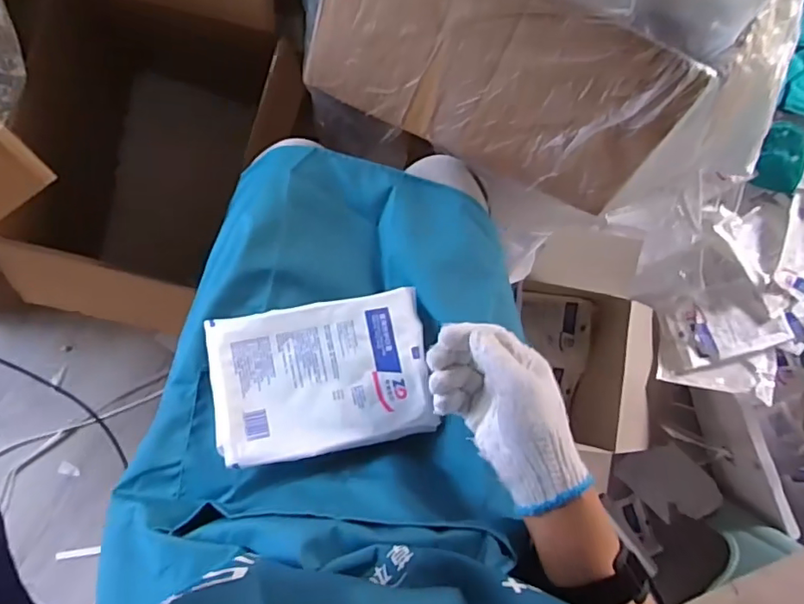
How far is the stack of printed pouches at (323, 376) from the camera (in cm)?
47.7
